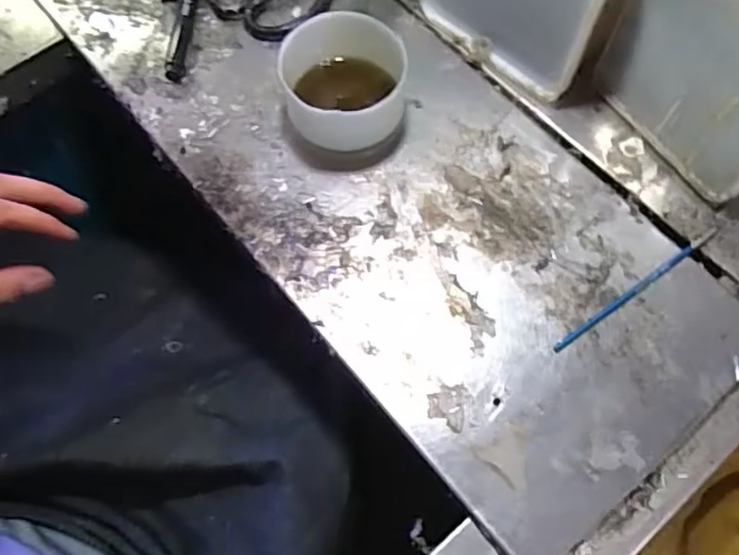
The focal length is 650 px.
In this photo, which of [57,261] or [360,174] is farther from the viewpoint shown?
[57,261]

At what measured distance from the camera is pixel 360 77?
520 millimetres

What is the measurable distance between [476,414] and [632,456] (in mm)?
100

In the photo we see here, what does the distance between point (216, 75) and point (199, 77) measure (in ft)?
0.043

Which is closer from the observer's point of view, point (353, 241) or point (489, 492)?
point (489, 492)

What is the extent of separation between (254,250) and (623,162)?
287 mm

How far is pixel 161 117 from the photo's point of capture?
1.709 ft

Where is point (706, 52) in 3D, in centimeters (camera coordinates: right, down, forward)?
(22.2, -14.9, 42.9)

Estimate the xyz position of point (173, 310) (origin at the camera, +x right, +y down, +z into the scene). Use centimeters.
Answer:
(-19.6, 3.3, 65.2)

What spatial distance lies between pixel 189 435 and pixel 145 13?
0.362 m

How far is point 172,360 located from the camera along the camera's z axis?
59.1 centimetres

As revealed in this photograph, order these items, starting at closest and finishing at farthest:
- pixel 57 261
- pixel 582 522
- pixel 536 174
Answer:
pixel 582 522, pixel 536 174, pixel 57 261

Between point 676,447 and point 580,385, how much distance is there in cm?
6.9

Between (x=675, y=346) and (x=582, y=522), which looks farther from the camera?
(x=675, y=346)

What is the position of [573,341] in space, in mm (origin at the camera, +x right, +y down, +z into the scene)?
(138, 43, 441)

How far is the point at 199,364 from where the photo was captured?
57.9cm

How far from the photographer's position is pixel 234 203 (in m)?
0.488

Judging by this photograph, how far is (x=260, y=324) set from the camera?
0.626m

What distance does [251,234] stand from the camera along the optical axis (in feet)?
1.565

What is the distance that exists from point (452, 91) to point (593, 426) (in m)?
0.281

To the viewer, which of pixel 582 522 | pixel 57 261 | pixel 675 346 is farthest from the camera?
pixel 57 261

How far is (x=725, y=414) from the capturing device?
1.396ft

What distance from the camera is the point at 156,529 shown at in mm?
505
